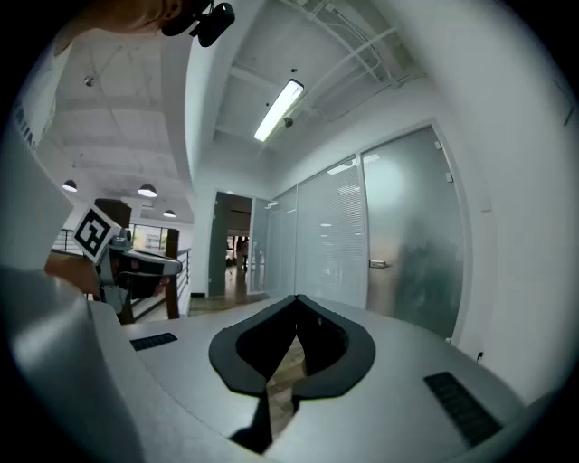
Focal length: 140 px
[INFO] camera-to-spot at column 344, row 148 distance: 1.59 m
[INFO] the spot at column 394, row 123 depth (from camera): 1.03 m
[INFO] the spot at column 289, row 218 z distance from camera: 2.45 m
